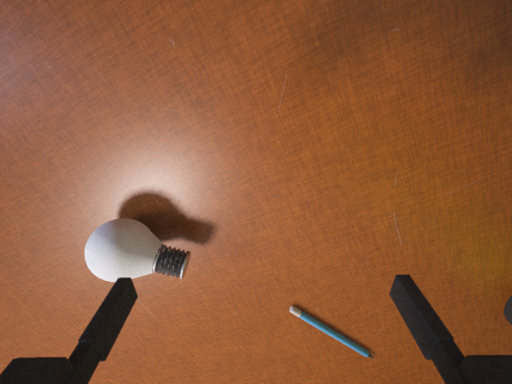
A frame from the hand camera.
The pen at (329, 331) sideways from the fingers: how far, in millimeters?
82 right
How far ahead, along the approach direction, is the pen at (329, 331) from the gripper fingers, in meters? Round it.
0.11
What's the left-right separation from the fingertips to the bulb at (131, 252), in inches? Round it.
4 left
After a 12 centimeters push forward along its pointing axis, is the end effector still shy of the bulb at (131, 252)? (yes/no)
No.
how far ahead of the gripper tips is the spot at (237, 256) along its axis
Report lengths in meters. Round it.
0.12
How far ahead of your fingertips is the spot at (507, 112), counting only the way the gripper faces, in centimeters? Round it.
11
